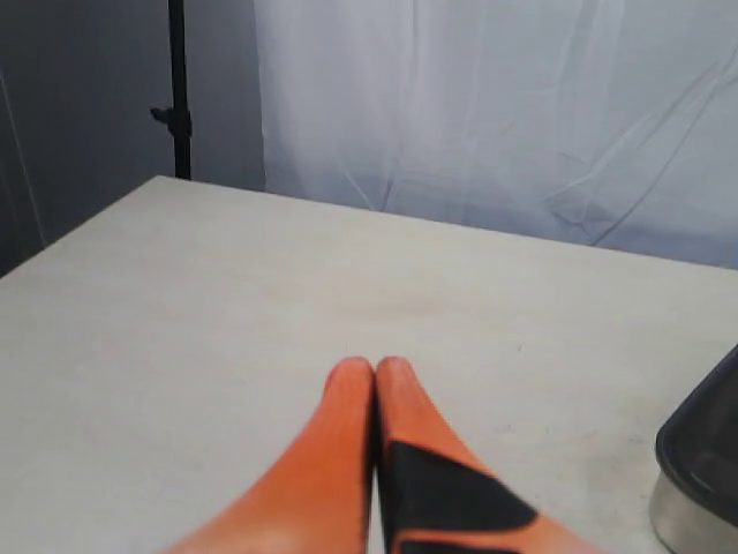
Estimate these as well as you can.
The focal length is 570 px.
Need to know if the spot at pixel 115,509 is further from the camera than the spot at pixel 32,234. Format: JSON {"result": false}
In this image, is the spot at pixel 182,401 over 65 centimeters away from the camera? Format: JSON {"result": false}
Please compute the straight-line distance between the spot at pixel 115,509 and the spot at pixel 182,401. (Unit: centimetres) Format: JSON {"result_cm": 9.3}
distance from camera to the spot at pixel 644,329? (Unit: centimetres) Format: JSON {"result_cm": 56.8}
